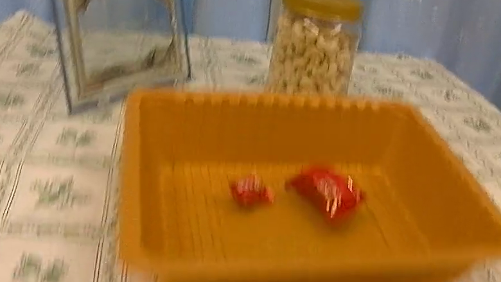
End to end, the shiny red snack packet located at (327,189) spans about 2.1 inches.
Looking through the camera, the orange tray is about 15.4 inches away.
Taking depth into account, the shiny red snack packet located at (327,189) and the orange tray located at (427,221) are 3.8 inches apart.
